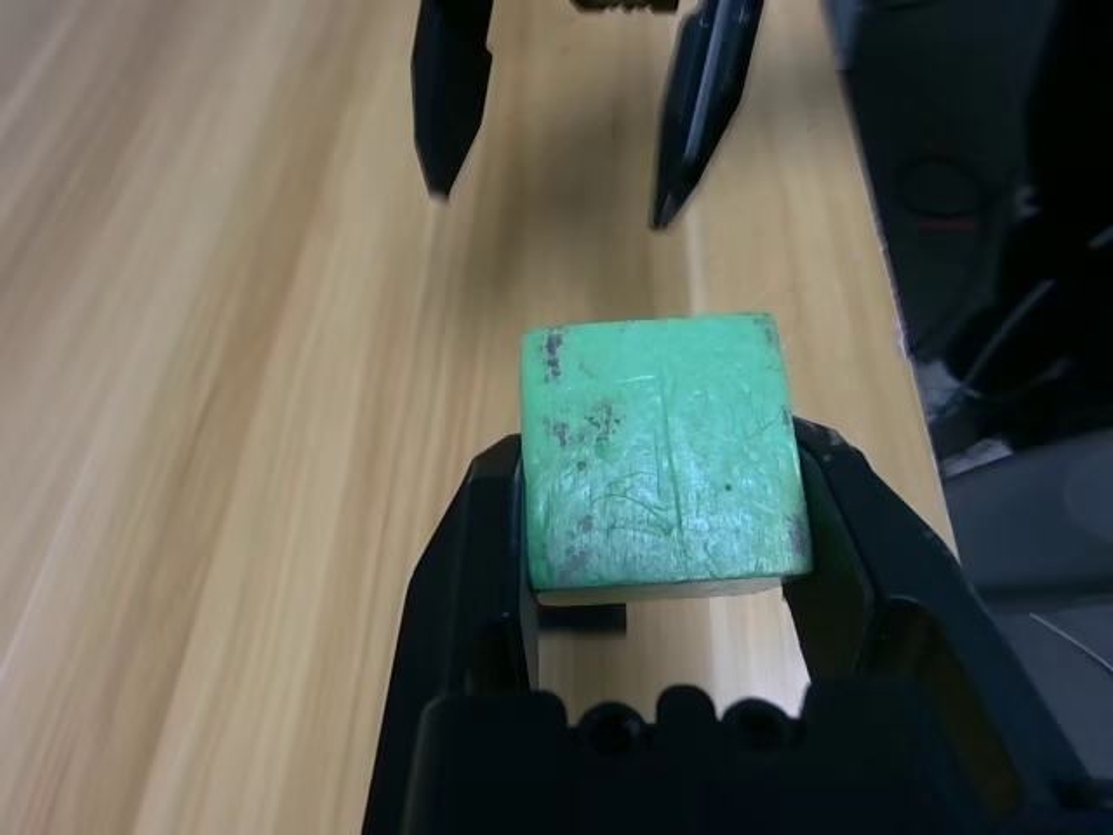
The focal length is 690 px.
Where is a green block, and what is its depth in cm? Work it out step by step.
Position in the image: (663, 465)
Edges: (523, 468), (796, 449)
Apparent size = √((796 - 523)² + (468 - 449)²) = 274 px
True size ≈ 4.1 cm
Depth = focal length × true size / apparent size = 690 × 4.1 / 274 = 10.3 cm
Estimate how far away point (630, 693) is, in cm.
25.4
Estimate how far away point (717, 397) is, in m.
0.107
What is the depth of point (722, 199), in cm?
35.8
